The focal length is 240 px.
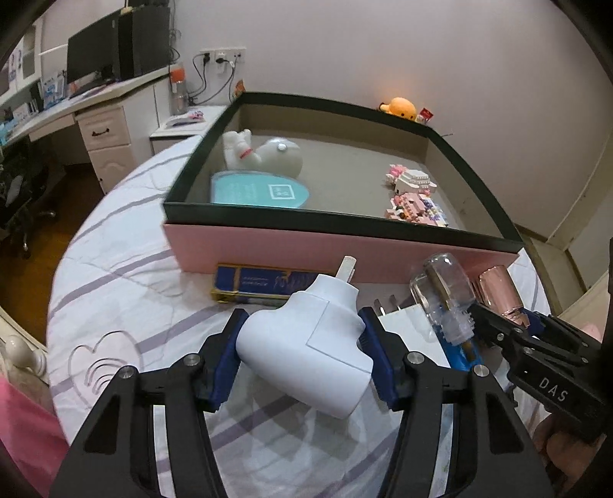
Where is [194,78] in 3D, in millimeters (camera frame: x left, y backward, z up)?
(571, -918, 936)

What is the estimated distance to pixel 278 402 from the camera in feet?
0.344

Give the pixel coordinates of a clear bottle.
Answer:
(444, 295)

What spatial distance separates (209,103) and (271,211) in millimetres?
1325

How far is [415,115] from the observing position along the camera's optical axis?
0.909 metres

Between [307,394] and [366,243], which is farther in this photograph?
[366,243]

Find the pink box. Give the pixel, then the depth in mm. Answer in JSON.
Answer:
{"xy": [267, 245], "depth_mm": 129}

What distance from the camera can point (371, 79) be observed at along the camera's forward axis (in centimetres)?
94.7

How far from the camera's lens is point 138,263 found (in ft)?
0.462

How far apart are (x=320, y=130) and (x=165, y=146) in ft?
3.047

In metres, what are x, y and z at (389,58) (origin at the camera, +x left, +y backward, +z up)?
(-0.453, -0.833, 0.990)

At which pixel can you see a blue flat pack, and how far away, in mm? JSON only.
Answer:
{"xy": [264, 285], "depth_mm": 138}

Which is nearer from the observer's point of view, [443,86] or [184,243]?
[184,243]

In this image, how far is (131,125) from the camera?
67.1cm

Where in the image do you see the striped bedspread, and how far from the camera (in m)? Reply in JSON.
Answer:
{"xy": [127, 283], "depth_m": 0.129}

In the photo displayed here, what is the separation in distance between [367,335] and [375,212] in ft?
0.465

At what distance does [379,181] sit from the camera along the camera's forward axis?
0.245 metres

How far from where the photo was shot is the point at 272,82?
983mm

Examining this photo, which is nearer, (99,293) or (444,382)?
(444,382)

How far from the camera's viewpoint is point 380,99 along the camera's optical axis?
1027mm

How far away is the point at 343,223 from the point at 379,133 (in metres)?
0.246
